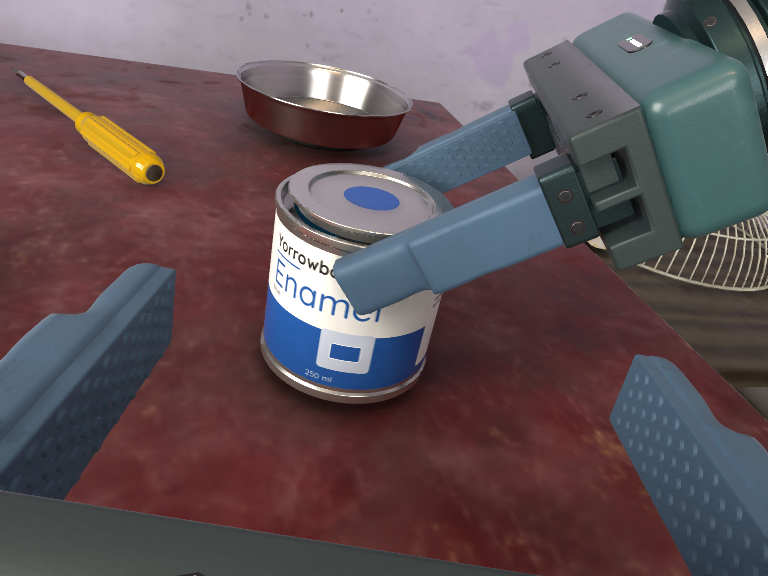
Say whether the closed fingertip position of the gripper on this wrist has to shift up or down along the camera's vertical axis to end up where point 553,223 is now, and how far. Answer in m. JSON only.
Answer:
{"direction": "up", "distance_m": 0.034}

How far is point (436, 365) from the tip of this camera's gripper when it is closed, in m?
0.146

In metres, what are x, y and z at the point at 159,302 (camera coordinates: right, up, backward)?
(-0.048, -0.003, -0.133)

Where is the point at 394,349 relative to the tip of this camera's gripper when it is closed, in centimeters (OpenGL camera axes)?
(-0.1, -0.9, -9.0)

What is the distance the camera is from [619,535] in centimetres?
22.8

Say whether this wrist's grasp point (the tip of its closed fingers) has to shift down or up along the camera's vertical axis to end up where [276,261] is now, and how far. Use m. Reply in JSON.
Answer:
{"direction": "up", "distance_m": 0.025}

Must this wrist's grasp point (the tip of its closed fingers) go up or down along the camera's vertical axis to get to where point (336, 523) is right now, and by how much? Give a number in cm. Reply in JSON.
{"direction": "down", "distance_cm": 6.5}

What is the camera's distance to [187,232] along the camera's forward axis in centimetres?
35.5

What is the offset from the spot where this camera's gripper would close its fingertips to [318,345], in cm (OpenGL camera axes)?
(-3.0, -0.8, -8.5)

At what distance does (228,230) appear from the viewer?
0.366 m

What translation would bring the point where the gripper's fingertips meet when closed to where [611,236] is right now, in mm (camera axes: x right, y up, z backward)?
(65, 30, -38)

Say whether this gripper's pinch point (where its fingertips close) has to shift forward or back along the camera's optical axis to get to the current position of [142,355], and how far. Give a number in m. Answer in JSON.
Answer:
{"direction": "back", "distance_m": 0.024}

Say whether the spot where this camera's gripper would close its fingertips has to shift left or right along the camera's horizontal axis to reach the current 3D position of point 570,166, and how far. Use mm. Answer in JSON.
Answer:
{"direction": "right", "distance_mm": 49}

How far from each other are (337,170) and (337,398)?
0.093 meters

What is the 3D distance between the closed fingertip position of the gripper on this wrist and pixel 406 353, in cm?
9.7

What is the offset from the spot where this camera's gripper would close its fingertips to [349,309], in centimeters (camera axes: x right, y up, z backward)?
(-1.7, 0.7, -7.5)

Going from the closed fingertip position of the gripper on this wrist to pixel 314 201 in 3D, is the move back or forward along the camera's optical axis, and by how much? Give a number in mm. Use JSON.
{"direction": "forward", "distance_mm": 75}

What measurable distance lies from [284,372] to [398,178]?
0.094 m

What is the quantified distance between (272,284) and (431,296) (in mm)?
63

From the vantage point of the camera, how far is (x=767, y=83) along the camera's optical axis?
7.20 inches
